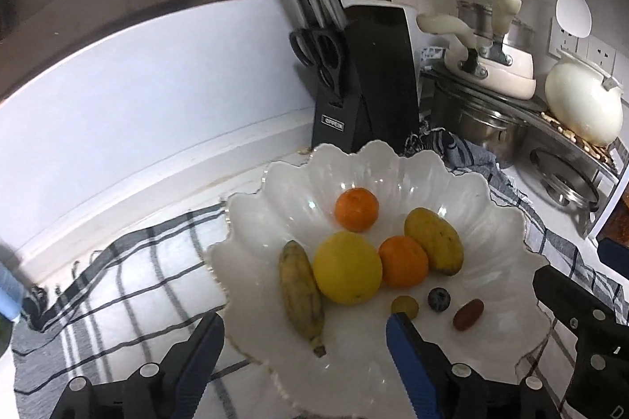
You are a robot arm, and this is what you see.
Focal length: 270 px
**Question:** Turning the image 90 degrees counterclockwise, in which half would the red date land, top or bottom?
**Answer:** top

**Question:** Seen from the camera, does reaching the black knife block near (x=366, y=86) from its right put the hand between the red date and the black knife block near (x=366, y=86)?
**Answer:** yes

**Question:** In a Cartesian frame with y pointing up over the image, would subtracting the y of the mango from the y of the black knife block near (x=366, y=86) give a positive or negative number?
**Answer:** positive

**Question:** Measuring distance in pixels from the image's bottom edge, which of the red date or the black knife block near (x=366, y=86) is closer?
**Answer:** the red date

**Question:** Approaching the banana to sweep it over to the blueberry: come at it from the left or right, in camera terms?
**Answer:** left

